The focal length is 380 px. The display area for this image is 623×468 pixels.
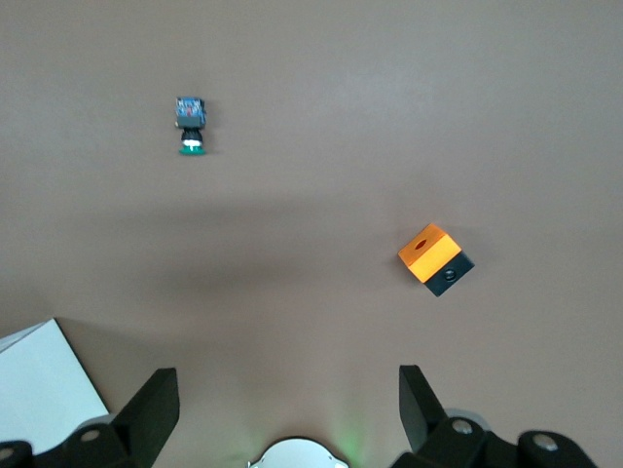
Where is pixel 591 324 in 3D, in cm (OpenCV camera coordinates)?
(46.6, 14.9, 62.6)

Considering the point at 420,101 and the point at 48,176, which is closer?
the point at 420,101

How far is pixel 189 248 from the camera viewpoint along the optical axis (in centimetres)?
60.6

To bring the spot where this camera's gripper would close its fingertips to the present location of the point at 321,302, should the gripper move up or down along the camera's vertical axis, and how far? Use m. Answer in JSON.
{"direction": "down", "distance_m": 0.051}

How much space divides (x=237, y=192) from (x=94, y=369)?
1.355 feet

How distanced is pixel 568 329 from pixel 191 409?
26.50 inches

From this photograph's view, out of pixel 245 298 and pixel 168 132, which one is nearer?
pixel 168 132

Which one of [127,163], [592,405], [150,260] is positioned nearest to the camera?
[127,163]

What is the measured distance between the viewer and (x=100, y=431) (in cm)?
10.6

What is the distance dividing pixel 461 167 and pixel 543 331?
0.319m

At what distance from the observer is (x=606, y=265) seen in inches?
23.63

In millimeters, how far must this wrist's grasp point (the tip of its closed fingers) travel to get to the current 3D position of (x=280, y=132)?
451

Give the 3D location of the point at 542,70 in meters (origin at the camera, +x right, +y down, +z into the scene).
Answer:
(0.326, -0.235, 0.532)

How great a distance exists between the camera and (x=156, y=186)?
582mm

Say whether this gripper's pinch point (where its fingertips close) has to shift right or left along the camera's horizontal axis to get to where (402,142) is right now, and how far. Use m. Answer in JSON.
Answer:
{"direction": "right", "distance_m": 0.143}

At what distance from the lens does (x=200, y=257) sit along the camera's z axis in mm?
609

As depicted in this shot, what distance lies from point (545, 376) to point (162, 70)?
799mm

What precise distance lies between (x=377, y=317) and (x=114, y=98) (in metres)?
0.530

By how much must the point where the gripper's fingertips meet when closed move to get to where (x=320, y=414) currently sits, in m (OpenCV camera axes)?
(0.023, 0.265, 0.516)

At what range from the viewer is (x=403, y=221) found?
58.9 cm

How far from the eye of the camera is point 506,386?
0.658m

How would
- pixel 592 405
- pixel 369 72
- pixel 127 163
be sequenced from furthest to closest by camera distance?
pixel 592 405 → pixel 127 163 → pixel 369 72

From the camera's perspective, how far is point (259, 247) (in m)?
0.603

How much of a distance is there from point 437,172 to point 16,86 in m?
0.636

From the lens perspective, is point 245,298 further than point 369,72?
Yes

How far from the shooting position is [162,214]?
0.592 meters

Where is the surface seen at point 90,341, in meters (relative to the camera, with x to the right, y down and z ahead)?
(-0.389, 0.184, 0.649)
